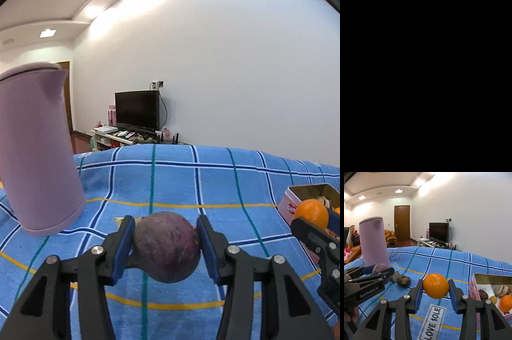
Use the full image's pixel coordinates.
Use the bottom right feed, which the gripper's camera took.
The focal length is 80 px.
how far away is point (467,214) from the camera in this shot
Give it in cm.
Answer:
119.5 centimeters
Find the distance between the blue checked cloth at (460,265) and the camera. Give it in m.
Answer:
0.275 meters
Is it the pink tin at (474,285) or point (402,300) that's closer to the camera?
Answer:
point (402,300)
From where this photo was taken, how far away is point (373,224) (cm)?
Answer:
23.8 centimeters
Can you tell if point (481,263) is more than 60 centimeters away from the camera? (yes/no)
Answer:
no
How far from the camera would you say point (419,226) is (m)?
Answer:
3.168 meters
